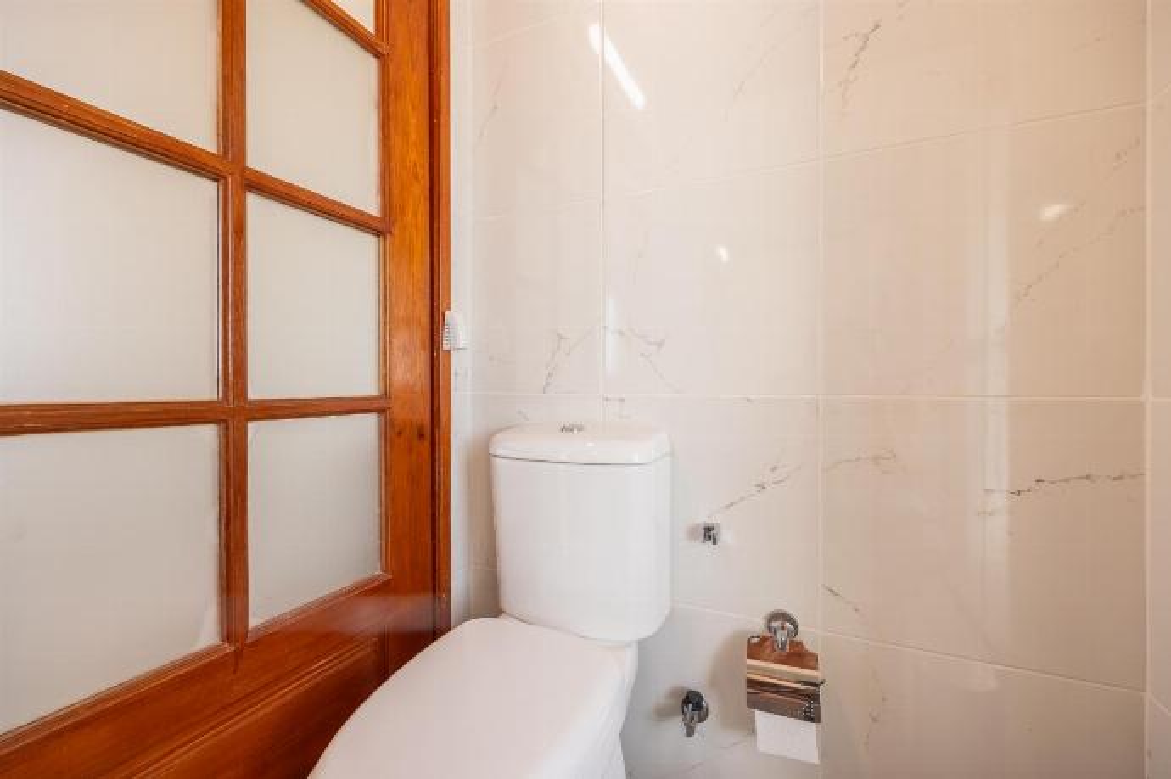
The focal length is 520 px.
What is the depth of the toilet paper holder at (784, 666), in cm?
86.0
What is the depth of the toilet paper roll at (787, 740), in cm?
85.1
